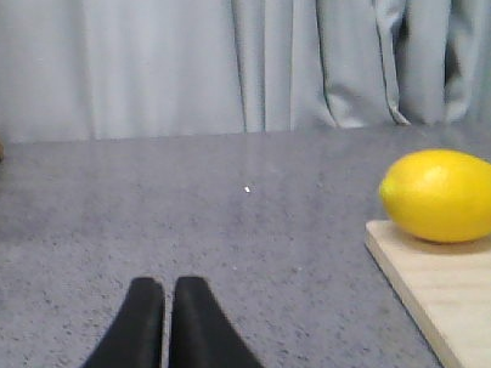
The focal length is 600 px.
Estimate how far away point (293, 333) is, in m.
0.362
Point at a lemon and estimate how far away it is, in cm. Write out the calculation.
Location: (444, 197)
Endpoints: (446, 149), (446, 243)
Size in pixels = 243 - 149 = 94 px
Actual size: about 6.2 cm
Depth = focal length * actual size / size in pixels = 600 * 6.2 / 94 = 39.6 cm
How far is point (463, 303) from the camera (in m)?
0.349
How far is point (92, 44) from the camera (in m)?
0.765
